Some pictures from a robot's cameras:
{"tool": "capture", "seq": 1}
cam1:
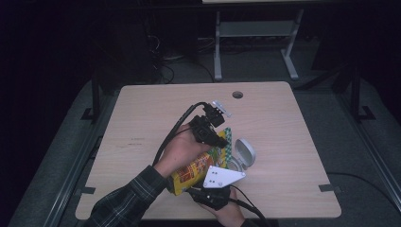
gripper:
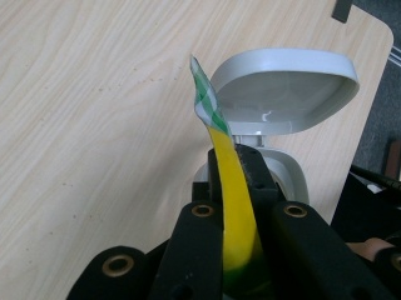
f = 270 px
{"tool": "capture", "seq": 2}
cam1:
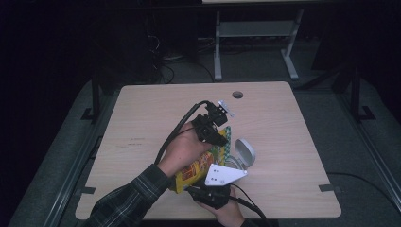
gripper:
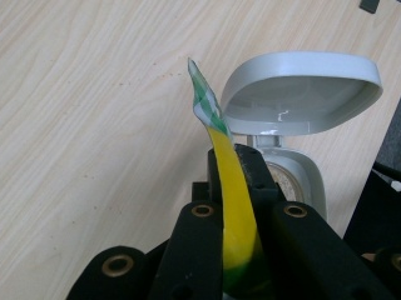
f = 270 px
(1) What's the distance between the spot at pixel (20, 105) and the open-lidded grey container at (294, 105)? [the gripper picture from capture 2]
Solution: About 266 mm
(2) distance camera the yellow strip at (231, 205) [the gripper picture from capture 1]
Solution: About 76 mm
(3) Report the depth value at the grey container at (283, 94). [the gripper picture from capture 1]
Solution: About 150 mm
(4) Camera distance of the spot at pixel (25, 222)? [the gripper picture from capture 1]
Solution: About 245 mm
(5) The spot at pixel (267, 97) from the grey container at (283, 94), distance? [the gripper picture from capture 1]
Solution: About 9 mm
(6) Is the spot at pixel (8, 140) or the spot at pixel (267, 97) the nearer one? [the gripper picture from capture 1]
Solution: The spot at pixel (267, 97)
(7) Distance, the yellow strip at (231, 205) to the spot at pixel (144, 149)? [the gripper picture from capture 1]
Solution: About 212 mm
